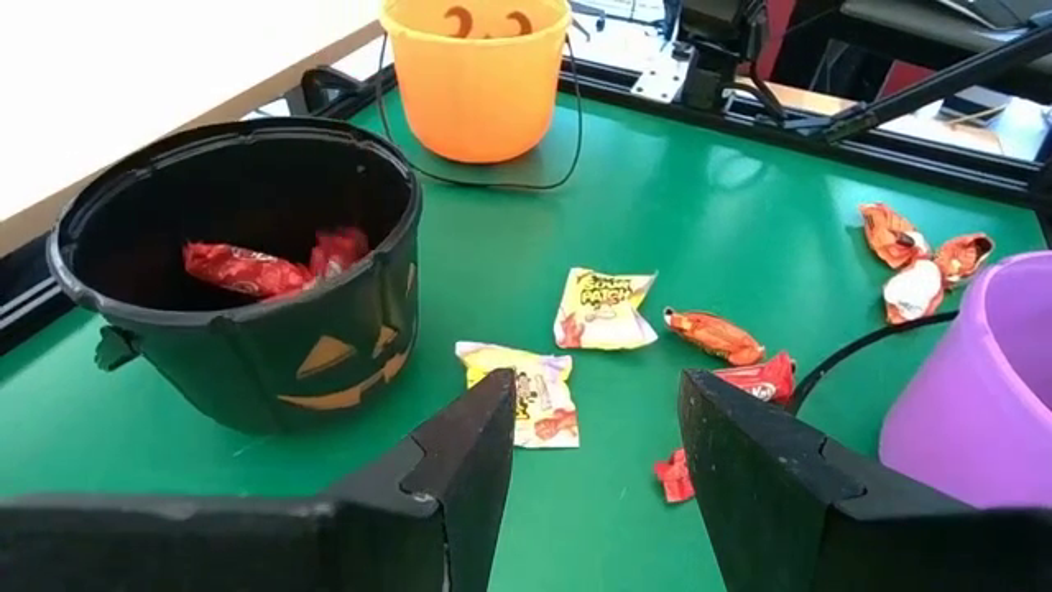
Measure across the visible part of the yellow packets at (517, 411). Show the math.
Real size ≈ 6.3 cm
Opposite edges: (517, 349), (517, 446)
Size in pixels = 446 - 349 = 97 px
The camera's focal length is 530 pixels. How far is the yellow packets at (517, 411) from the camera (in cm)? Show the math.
Distance from the camera = focal length * real size / size in pixels = 530 * 6.3 / 97 = 34.4 cm
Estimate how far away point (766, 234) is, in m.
0.49
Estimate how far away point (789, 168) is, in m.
0.57
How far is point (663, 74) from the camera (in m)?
0.67
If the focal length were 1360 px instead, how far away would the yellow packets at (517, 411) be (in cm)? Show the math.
Distance from the camera = focal length * real size / size in pixels = 1360 * 6.3 / 97 = 88.3 cm
